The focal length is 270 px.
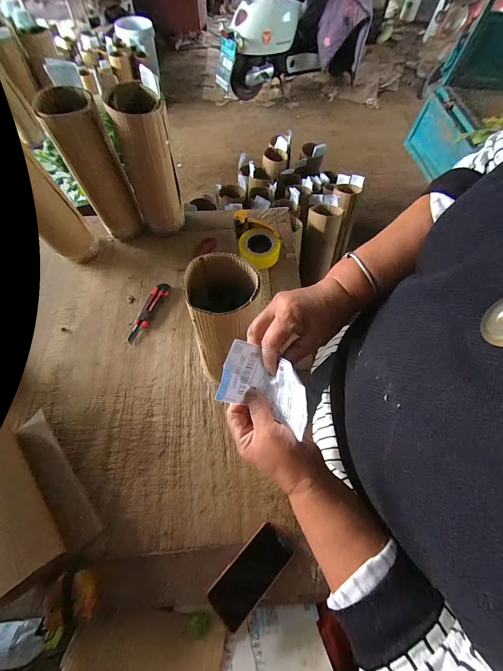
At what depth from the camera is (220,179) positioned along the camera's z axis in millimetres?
1851

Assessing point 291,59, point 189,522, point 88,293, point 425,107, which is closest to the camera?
point 189,522

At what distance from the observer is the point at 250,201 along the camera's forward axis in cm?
117.6

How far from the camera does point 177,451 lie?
0.597m

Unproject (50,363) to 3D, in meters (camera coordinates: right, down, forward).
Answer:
(-0.487, 0.068, 0.663)

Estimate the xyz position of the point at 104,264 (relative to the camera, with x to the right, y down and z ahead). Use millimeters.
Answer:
(-423, -205, 785)

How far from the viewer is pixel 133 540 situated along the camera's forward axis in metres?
0.523

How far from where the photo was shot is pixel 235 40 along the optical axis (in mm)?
1720

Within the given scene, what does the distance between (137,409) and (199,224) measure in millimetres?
565

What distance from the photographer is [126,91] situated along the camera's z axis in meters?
0.536

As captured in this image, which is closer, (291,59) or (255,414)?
(255,414)

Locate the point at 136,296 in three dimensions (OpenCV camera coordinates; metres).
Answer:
(-0.313, -0.106, 0.743)

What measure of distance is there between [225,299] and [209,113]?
229.1 cm

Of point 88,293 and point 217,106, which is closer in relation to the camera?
point 88,293

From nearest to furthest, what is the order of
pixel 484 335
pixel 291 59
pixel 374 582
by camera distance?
pixel 484 335, pixel 374 582, pixel 291 59

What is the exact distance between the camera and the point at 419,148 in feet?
5.147

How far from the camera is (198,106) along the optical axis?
6.705 feet

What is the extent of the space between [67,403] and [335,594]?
2.058ft

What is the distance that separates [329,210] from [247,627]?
125.6cm

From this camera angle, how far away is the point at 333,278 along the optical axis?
0.307 meters

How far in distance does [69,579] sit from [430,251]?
732 mm

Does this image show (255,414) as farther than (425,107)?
No

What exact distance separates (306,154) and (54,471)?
5.309 ft
